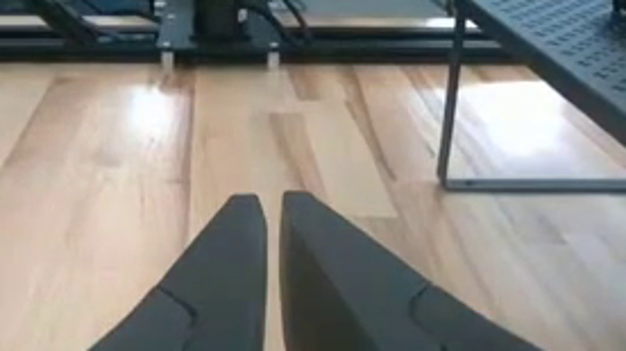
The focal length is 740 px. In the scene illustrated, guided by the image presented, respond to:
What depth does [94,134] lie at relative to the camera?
1.878 feet

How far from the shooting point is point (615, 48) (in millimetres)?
379

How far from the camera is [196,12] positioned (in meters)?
0.743

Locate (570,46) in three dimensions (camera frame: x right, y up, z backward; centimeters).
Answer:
(12.5, 6.5, -38.0)

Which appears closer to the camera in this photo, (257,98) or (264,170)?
(264,170)

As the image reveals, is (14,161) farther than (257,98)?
No

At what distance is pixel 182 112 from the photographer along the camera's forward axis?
24.71 inches

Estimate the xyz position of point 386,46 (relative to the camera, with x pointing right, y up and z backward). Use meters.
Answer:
(0.074, 0.137, -0.781)

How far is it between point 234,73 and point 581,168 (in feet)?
1.071

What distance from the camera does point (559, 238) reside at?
482mm

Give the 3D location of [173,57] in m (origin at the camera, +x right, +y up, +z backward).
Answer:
(-0.141, 0.119, -0.722)

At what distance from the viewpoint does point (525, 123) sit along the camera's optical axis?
651 mm

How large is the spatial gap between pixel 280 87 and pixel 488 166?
216mm

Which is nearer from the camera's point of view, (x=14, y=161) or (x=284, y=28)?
(x=14, y=161)

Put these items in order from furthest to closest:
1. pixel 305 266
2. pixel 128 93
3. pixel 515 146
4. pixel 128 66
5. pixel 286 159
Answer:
pixel 128 66, pixel 128 93, pixel 515 146, pixel 286 159, pixel 305 266

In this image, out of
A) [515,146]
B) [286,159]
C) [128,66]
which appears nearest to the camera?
[286,159]

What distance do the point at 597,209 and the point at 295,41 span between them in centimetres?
36.0

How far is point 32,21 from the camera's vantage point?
77.3cm

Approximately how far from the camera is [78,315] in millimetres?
374

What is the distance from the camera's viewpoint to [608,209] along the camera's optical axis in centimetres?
52.0

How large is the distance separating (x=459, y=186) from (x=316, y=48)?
0.942 ft

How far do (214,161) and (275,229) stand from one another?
0.119 m
